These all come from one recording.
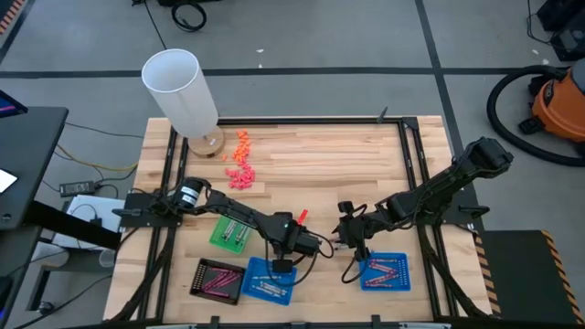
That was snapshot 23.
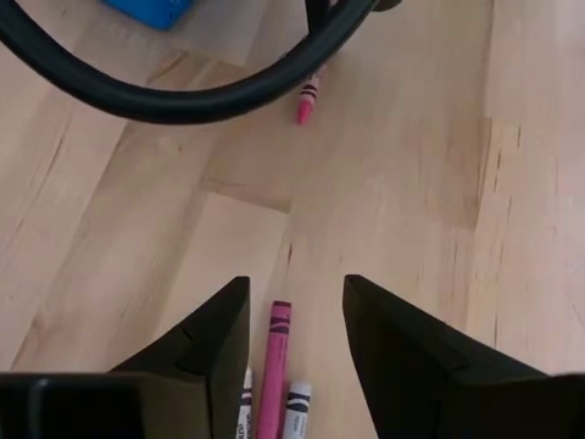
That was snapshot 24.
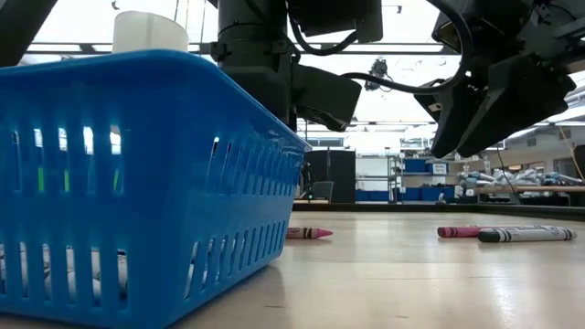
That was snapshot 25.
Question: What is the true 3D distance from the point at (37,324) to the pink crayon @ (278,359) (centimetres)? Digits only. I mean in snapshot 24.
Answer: 10.2

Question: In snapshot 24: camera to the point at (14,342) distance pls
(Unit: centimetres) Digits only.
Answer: 15.4

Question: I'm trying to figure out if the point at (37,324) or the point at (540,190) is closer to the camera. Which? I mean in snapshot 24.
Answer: point at (37,324)

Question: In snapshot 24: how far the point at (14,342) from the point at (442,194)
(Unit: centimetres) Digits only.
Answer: 20.7

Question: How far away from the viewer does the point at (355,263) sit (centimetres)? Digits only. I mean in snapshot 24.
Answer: 18.7

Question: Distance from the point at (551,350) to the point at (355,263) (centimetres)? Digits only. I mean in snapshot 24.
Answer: 9.7

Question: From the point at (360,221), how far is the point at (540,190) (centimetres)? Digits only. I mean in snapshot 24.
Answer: 10.2

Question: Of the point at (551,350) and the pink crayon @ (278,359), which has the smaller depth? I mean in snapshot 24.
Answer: pink crayon @ (278,359)

